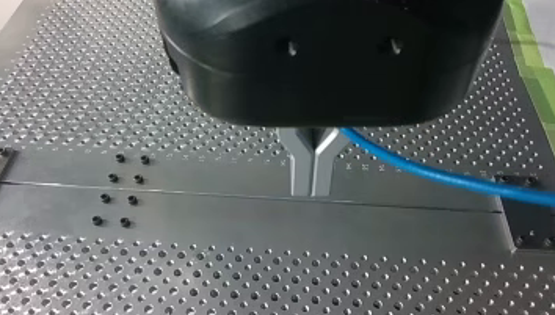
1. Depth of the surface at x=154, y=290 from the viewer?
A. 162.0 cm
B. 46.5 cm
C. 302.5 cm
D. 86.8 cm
B. 46.5 cm
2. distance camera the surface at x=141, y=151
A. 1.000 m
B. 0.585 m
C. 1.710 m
B. 0.585 m
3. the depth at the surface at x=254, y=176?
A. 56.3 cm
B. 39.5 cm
A. 56.3 cm
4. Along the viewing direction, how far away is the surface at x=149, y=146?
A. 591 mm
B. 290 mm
A. 591 mm
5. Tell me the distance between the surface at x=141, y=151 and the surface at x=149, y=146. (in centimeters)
1.2 cm
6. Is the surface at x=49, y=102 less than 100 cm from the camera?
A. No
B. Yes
B. Yes
